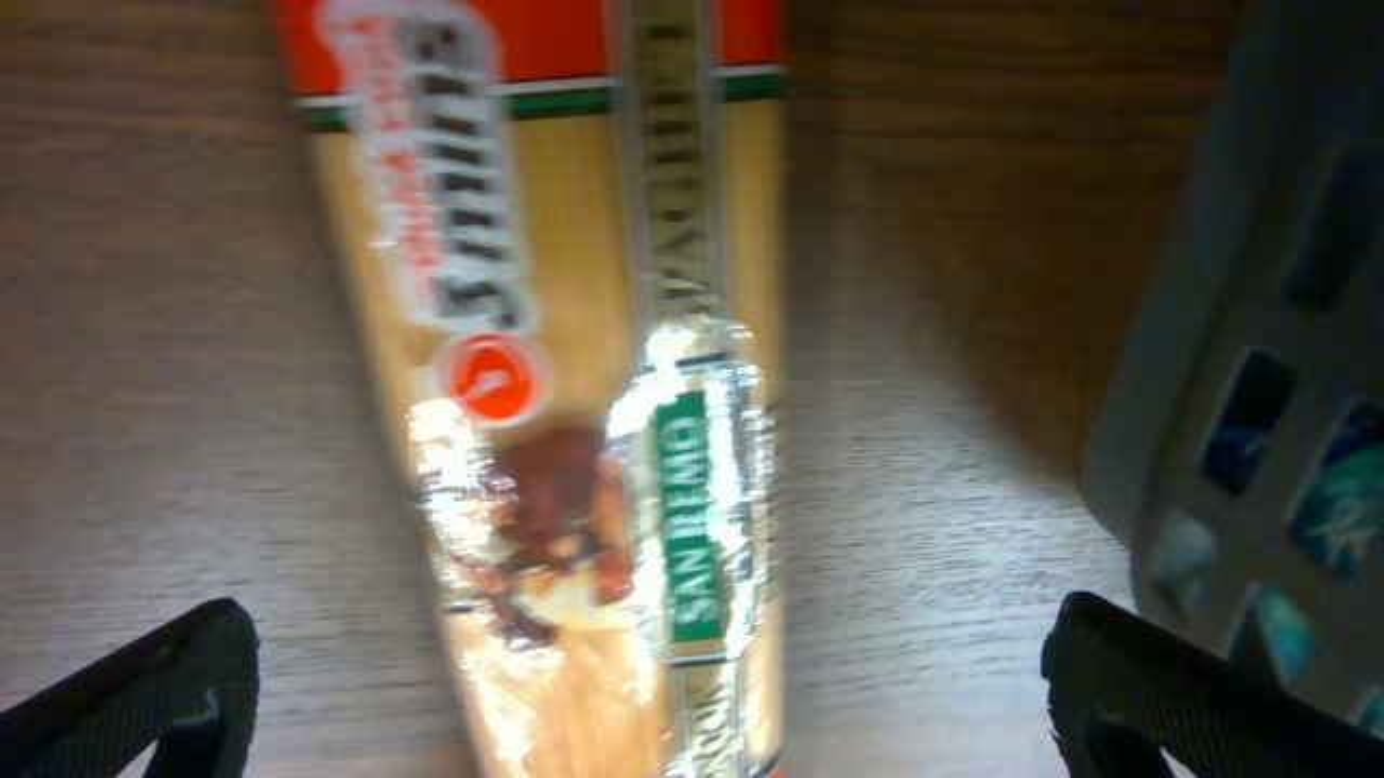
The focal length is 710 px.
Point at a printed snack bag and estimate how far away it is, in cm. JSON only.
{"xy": [546, 130], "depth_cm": 11.6}
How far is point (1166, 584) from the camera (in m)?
0.142
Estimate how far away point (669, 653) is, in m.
0.169
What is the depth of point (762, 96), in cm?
12.4
